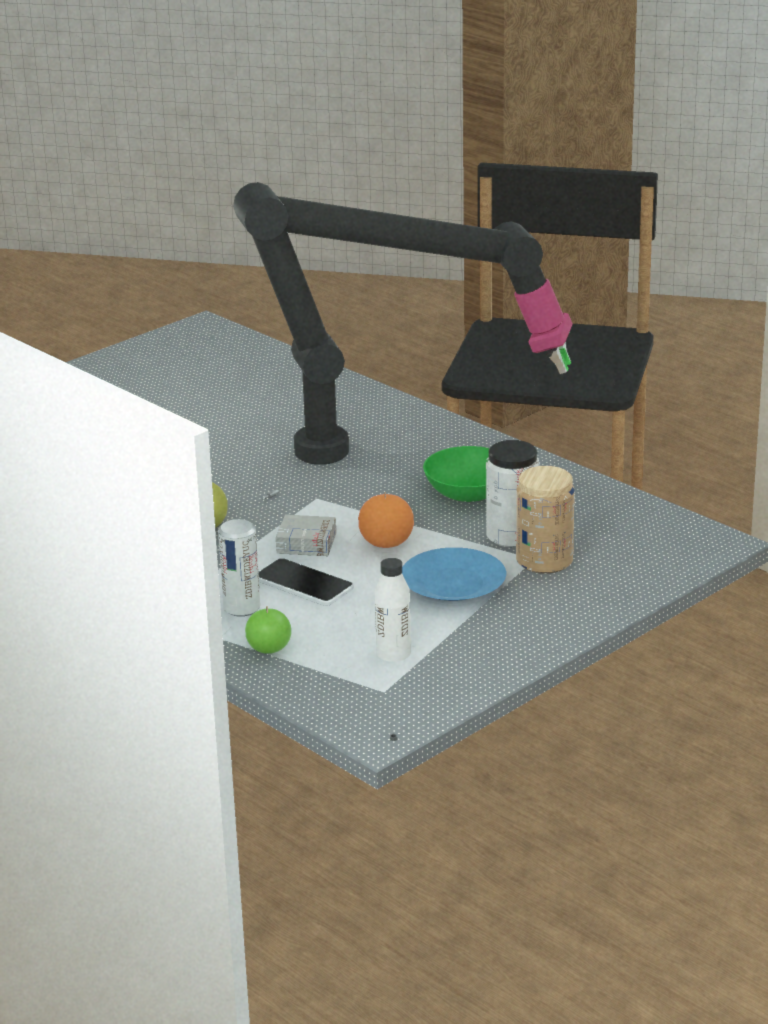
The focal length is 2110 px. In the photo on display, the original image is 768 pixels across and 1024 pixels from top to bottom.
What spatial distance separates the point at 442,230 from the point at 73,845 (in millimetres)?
1173

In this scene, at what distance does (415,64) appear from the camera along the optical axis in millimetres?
6281

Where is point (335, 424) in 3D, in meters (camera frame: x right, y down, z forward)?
(-0.079, -0.143, 3.445)

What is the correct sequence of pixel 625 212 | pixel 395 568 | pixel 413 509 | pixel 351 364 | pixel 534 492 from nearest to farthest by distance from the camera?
pixel 395 568 → pixel 534 492 → pixel 413 509 → pixel 625 212 → pixel 351 364

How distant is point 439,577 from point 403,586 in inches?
9.48

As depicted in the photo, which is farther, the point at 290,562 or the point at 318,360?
the point at 318,360

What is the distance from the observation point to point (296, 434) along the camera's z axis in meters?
3.464

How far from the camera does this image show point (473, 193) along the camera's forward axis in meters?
5.404

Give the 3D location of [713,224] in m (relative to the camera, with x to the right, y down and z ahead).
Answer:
(0.981, -0.856, 6.289)

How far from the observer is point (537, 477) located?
121.13 inches

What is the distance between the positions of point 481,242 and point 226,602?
778 mm

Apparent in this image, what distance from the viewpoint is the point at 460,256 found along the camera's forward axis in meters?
3.405

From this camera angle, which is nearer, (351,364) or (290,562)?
(290,562)

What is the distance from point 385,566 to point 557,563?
35.2cm

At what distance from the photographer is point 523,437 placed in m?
5.586

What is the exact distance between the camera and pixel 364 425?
3.569 m

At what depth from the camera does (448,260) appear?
6550 millimetres
